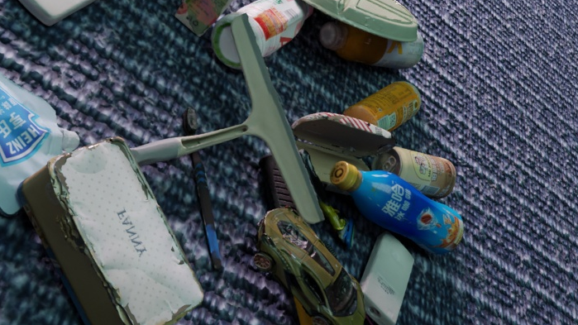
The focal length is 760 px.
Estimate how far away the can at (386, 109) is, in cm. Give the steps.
Opposite edges: (349, 116), (409, 83)
Physical span ~ 9.6 cm
Span in the image = sqrt((409 - 349)**2 + (116 - 83)**2) = 68 px
Depth = focal length * physical span / span in the image = 760 * 9.6 / 68 = 107.3 cm
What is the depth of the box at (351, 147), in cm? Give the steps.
Opposite edges: (313, 176), (377, 125)
Physical span ~ 10.0 cm
Span in the image = sqrt((377 - 313)**2 + (176 - 125)**2) = 82 px
Depth = focal length * physical span / span in the image = 760 * 10.0 / 82 = 92.7 cm
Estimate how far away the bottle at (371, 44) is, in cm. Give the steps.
Opposite edges: (319, 39), (423, 52)
Physical span ~ 15.4 cm
Span in the image = sqrt((423 - 319)**2 + (52 - 39)**2) = 105 px
Depth = focal length * physical span / span in the image = 760 * 15.4 / 105 = 111.5 cm
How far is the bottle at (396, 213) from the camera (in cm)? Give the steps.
Opposite edges: (332, 168), (460, 242)
Physical span ~ 18.2 cm
Span in the image = sqrt((460 - 332)**2 + (242 - 168)**2) = 148 px
Depth = focal length * physical span / span in the image = 760 * 18.2 / 148 = 93.5 cm
